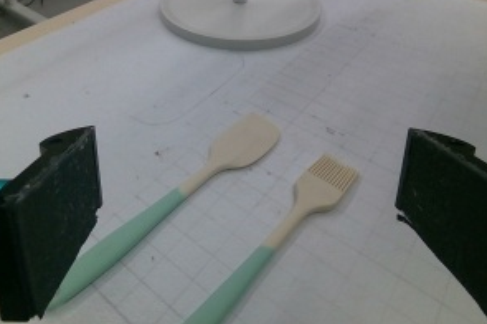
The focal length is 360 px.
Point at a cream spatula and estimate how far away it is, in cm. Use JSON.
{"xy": [245, 141], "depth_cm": 29.4}
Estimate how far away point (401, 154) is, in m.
0.285
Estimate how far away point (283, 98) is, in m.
0.337
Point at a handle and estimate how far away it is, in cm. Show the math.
Position in the image: (109, 250)
Edge pixels: (105, 238), (121, 259)
Size in pixels = sqrt((121 - 105)^2 + (259 - 238)^2) = 26 px
Physical size ≈ 1.7 cm
Depth = focal length * physical size / size in pixels = 360 * 1.7 / 26 = 23.5 cm
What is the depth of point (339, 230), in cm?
23.6
